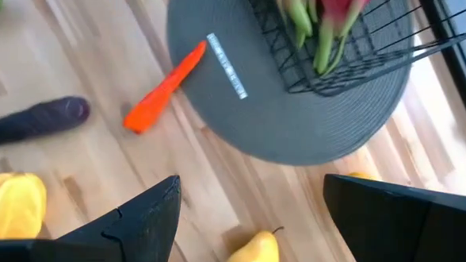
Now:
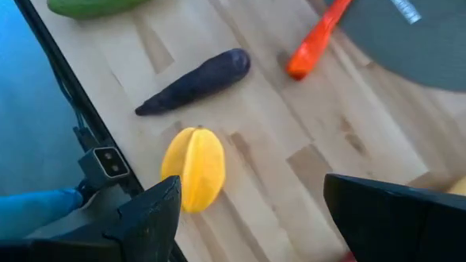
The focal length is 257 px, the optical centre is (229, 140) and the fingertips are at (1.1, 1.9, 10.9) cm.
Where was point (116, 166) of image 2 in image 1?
out of view
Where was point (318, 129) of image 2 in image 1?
[152, 180]
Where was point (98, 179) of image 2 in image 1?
out of view
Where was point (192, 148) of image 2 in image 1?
[0, 197]
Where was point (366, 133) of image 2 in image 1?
[194, 188]
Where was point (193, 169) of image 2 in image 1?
out of view
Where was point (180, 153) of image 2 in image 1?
out of view
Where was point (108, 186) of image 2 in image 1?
out of view
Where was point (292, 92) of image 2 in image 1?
[131, 143]
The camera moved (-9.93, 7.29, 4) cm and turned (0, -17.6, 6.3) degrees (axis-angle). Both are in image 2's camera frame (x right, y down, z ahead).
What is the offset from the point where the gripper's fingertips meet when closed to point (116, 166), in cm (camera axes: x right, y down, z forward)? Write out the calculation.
Same point in image 1: out of view, so can't triangulate
Depth by eye ≈ 32.2 cm
Right of the camera ≈ -14.3 cm
Down from the camera ≈ 3.2 cm
Offset = (right, down, depth) − fingertips = (-14.3, 3.2, 32.2) − (1.1, 1.9, 10.9) = (-15.4, 1.3, 21.3) cm
Is that point where the fingertips would close? no
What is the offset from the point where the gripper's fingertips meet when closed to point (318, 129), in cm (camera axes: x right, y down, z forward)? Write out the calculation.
Same point in image 1: (152, 180)
Lens distortion: small
With the camera's turn undone = (152, 180) rotated by (0, 17.6, -6.3) degrees = (238, 182)
Parallax in x = 238 − 318 = -80 px
Pixels from centre = 238 − 229 = 9 px
Depth = (focal length × move right − pixels from centre × move ahead) / parallax = (257 × (-9.93) − 9 × 4) / (-80) = (-2552.01 − 36) / (-80) = -2588.01 / (-80) = 32.4 cm
Right of the camera = (x − centre x) × depth / focal length = (318 − 229) × 32.4 / 257 = 11.2 cm
Down from the camera = (y − centre y) × depth / focal length = (129 − 140) × 32.4 / 257 = -1.4 cm
Offset = (right, down, depth) − fingertips = (11.2, -1.4, 32.4) − (1.1, 1.9, 10.9) = (10.1, -3.3, 21.5) cm
Is that point where the fingertips would close? no
